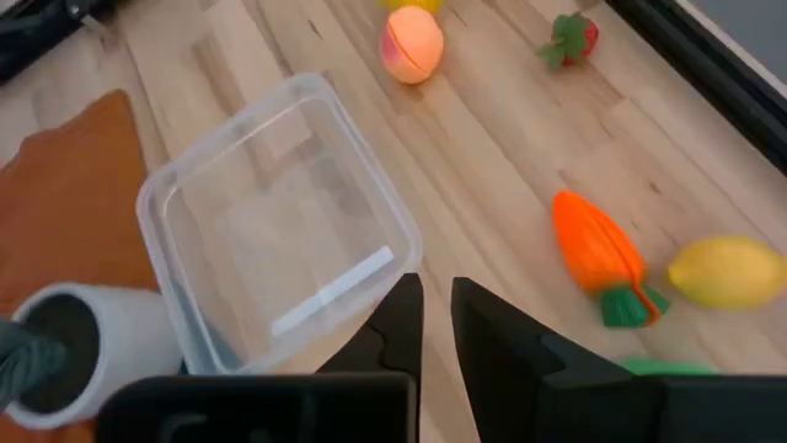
The approach depth from the fingertips to the toy carrot seen at 605,262 is about one hundred seventeen millimetres.
The sideways correction needed to align the end effector with the yellow fruit seen at 728,275 is one hundred seventy-four millimetres right.
The toy carrot seen at 605,262 lies to the gripper's right.
The yellow fruit seen at 728,275 sits two hundred seventeen millimetres from the camera.
